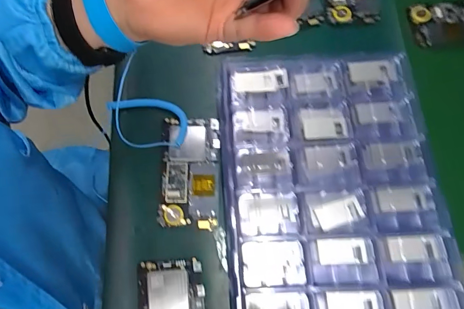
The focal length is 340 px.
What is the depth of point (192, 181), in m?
0.378
